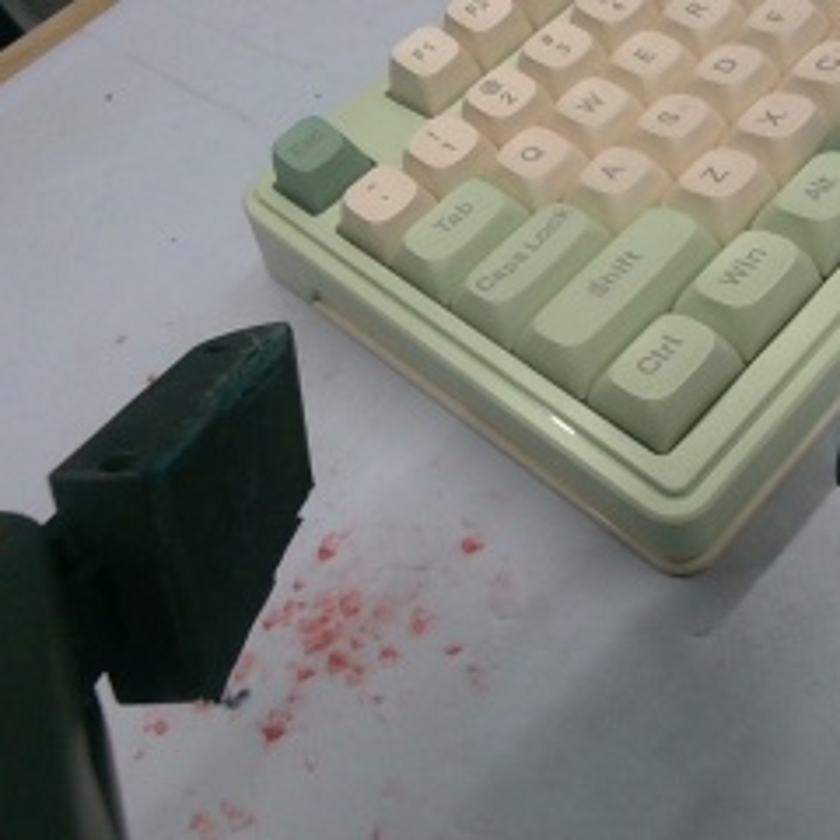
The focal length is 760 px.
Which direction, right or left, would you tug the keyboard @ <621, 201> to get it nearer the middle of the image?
Left.

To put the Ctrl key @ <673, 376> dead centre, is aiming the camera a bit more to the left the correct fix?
No.

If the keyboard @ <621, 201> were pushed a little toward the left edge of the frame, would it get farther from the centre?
No.

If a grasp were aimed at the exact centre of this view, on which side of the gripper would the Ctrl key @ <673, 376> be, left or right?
Right.

